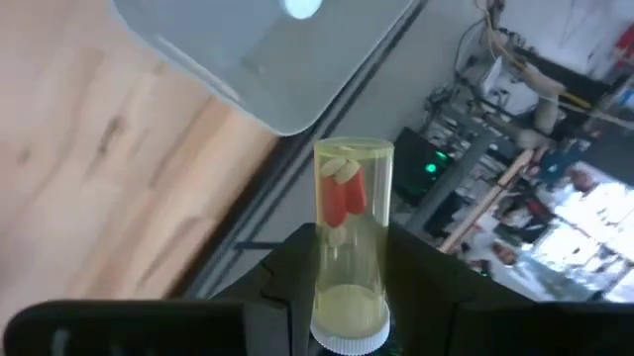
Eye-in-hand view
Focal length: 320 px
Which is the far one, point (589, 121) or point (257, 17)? Point (589, 121).
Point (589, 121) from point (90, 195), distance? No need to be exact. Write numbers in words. Three hundred twenty-nine centimetres.
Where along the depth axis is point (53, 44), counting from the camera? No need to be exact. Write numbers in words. Sixteen centimetres.
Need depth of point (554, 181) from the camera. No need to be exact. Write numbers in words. Two hundred sixty-nine centimetres.
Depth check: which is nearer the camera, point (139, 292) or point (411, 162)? Point (139, 292).
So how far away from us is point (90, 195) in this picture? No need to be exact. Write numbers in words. Twenty-three centimetres.
